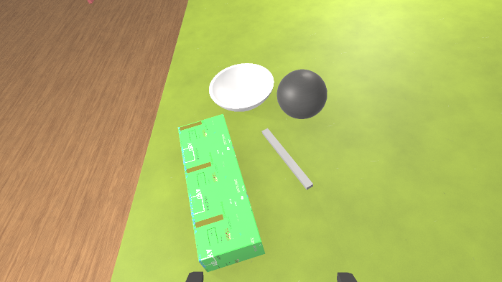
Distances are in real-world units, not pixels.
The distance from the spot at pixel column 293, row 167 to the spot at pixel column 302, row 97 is 8.7 cm.
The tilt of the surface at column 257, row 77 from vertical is 37°.
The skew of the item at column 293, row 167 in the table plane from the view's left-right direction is 61°.
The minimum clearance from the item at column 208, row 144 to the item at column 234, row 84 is 1.6 cm.
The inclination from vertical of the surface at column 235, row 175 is 90°.
